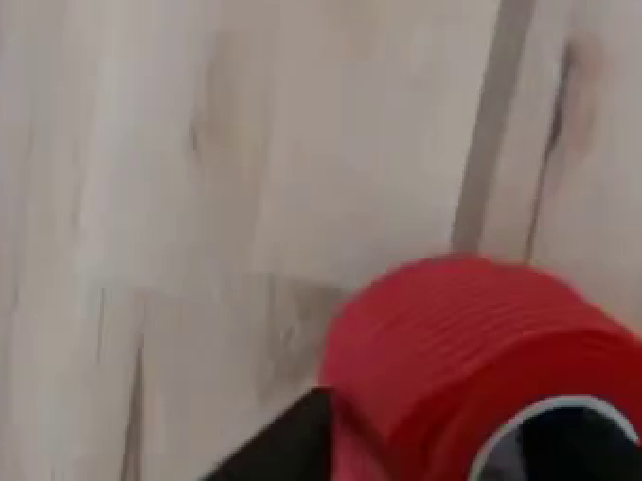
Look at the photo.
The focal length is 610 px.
### Report fingertip-to-bandage at 497,377 range. Use cm.
About 2.5 centimetres.

